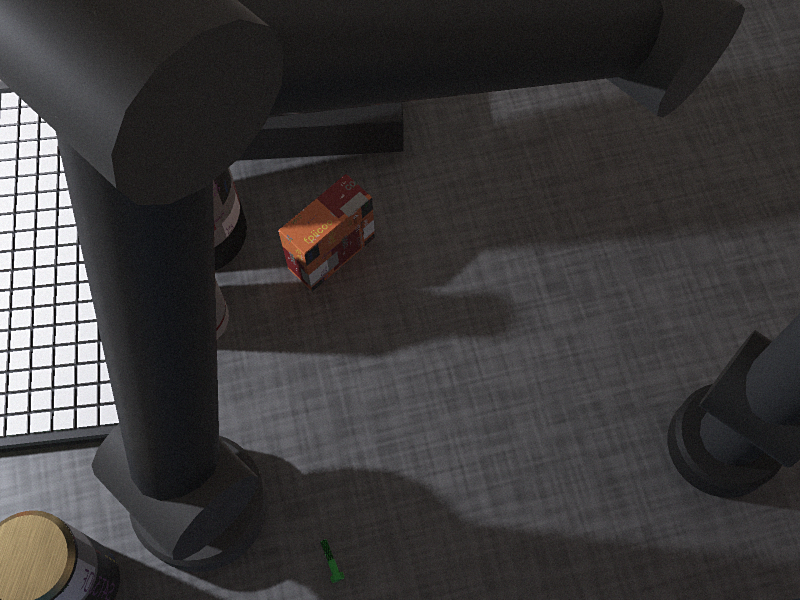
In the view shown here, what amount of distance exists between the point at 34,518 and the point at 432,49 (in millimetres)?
441

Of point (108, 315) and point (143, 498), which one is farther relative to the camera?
point (143, 498)

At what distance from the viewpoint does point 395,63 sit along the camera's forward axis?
430mm

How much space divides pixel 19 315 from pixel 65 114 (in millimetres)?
564

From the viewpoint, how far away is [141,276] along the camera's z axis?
44.3 cm

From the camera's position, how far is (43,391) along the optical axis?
0.828 m

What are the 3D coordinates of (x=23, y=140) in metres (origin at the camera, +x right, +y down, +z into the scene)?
(-0.351, -0.149, 0.929)

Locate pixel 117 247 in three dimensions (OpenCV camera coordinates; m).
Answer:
(-0.120, -0.022, 0.424)

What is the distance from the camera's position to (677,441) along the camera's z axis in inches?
31.19

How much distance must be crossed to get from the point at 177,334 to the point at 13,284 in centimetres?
43.9

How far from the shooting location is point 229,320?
87.1 centimetres

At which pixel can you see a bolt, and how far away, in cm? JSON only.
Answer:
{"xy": [331, 563], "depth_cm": 78.0}

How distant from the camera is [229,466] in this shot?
0.688m

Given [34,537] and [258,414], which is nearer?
[34,537]

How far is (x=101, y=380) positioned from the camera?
0.832 meters

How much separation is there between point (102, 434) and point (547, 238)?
1.379ft

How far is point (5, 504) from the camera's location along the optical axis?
2.651ft

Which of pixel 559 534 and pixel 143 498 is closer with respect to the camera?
pixel 143 498
